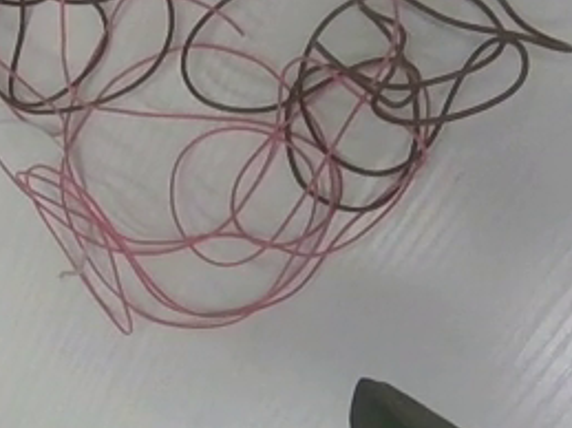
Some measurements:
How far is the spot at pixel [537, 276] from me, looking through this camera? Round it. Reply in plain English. That's 0.29m.
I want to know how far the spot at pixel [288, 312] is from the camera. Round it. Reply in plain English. 0.30m from the camera.
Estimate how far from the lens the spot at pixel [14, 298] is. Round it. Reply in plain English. I'd estimate 0.32m.
